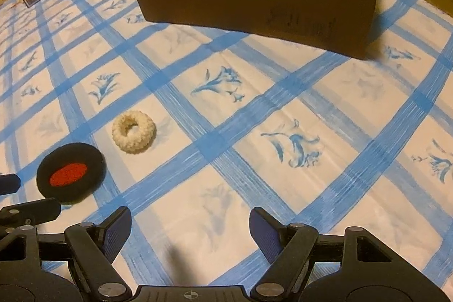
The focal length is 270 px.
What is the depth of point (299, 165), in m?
0.222
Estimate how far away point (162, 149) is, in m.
0.266
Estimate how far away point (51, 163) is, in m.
0.277
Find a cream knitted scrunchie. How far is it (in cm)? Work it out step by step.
Location: (138, 141)
Edges: (117, 145), (149, 117)
Span in the image = √((149 - 117)² + (145 - 117)²) = 43 px
True span ≈ 4.4 cm
Distance = focal length · true span / span in the image = 270 · 4.4 / 43 = 27.6 cm
